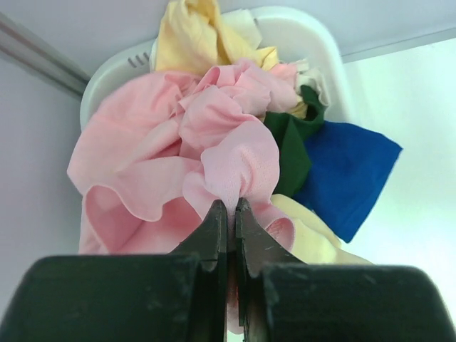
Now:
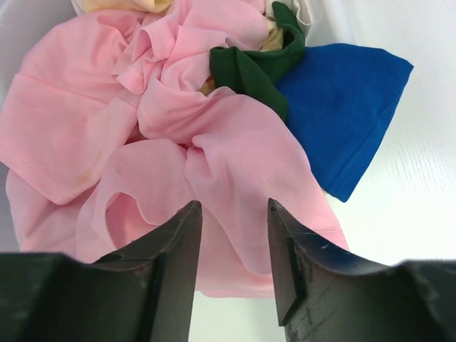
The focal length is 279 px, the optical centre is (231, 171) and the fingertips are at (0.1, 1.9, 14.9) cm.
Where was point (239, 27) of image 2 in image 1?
[279, 92]
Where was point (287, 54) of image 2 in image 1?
[312, 124]
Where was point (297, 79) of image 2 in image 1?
[317, 145]
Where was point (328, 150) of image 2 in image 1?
[338, 202]
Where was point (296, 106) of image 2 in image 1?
[316, 166]
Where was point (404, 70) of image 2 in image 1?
[395, 151]
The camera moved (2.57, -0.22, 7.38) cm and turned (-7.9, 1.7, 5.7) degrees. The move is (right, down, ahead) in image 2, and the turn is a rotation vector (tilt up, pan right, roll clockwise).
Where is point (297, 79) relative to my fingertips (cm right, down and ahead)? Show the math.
Match in image 1: (317, 145)
Lens distortion: small
With the camera's turn undone = (317, 145) rotated by (7.9, -1.7, -5.7) degrees = (305, 98)
Disparity in y = 98 − 79 = 19 px
Pixels from centre = 98 − 171 = -73 px
Depth = (focal length × move down − pixels from centre × move ahead) ÷ disparity = (279 × (-0.22) − (-73) × 7.38) ÷ 19 = (-61.38 − (-538.74)) ÷ 19 = 477.36 ÷ 19 = 25.1 cm
Right of the camera = (x − centre x) × depth ÷ focal length = (297 − 231) × 25.1 ÷ 279 = 5.9 cm
Down from the camera = (y − centre y) × depth ÷ focal length = (79 − 171) × 25.1 ÷ 279 = -8.3 cm
Offset = (right, down, depth) − fingertips = (5.9, -8.3, 25.1) − (0.1, 1.9, 14.9) = (5.8, -10.2, 10.2) cm
Between the fingers? no
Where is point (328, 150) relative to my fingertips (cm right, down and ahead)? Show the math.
Match in image 1: (338, 202)
Lens distortion: small
With the camera's turn undone = (338, 202) rotated by (7.9, -1.7, -5.7) degrees = (329, 153)
Disparity in y = 153 − 150 = 3 px, too small to triangulate
Depth ≈ 21.9 cm
Right of the camera = (x − centre x) × depth ÷ focal length = (328 − 231) × 21.9 ÷ 279 = 7.6 cm
Down from the camera = (y − centre y) × depth ÷ focal length = (150 − 171) × 21.9 ÷ 279 = -1.6 cm
Offset = (right, down, depth) − fingertips = (7.6, -1.6, 21.9) − (0.1, 1.9, 14.9) = (7.5, -3.5, 7.0) cm
Between the fingers? no
